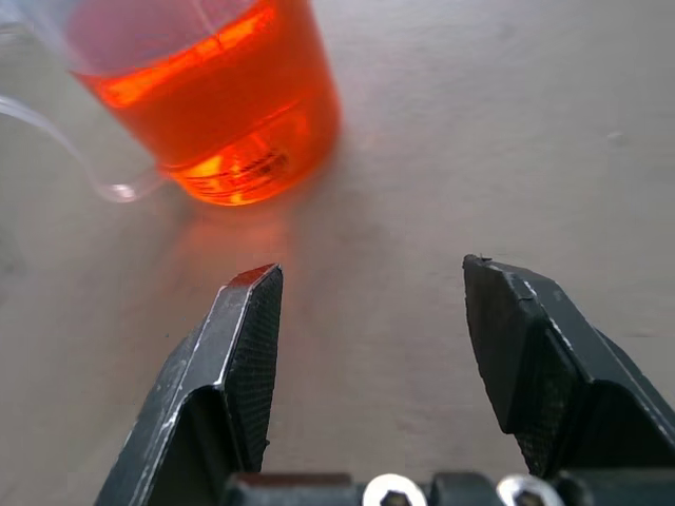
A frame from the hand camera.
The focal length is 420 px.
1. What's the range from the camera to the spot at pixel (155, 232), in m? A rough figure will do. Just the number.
0.19
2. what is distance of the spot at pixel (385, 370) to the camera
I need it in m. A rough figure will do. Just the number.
0.12
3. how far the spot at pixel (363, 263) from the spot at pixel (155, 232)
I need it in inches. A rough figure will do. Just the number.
4
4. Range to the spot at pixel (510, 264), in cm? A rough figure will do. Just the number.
14
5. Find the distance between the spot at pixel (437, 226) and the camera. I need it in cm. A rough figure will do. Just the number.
15
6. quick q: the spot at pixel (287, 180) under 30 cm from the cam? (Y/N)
Y
